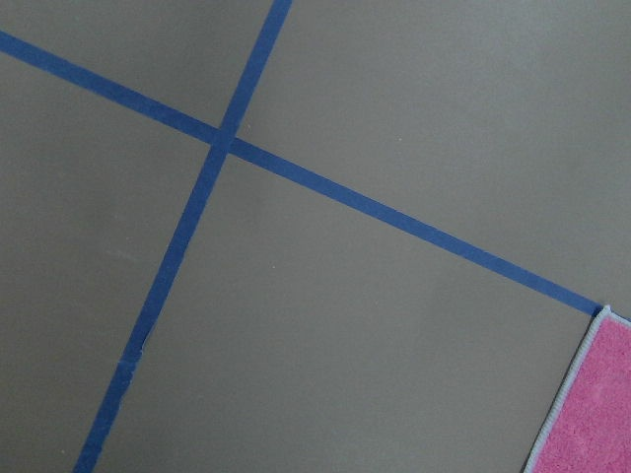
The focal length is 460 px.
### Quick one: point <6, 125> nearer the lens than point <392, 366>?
yes

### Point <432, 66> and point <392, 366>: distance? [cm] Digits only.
19.5

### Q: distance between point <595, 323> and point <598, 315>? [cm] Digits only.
0.6

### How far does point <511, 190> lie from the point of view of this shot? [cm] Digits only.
31.1

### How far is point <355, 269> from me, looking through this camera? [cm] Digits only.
28.9

